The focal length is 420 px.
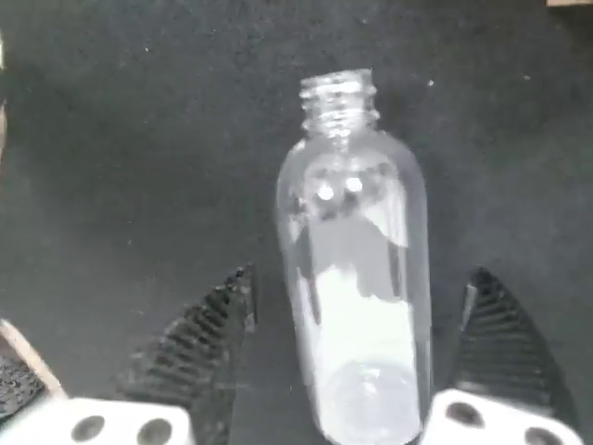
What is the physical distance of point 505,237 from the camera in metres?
0.143

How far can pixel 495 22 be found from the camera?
4.63 inches

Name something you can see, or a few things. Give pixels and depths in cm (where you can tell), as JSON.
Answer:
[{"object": "uncapped bottle", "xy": [357, 222]}, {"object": "black cloth", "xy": [112, 140], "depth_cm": 14.4}]

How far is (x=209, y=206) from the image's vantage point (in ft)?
0.492

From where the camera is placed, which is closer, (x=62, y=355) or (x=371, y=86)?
(x=371, y=86)

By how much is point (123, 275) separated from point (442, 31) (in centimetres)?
14.1

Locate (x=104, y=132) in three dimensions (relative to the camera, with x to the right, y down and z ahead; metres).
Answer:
(-0.063, -0.028, 0.143)

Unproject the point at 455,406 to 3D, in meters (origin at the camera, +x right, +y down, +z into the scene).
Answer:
(0.034, 0.039, 0.087)

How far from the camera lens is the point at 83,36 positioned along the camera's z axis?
0.131 m

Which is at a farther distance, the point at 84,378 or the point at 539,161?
the point at 84,378

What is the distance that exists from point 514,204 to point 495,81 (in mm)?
41

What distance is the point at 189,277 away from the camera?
163 mm

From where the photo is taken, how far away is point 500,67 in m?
0.122

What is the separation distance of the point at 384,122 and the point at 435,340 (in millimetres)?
88

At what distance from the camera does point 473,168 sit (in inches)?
5.31

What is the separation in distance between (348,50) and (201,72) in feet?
0.150

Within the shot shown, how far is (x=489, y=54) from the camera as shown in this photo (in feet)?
0.397

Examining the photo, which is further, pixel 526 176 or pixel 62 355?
pixel 62 355
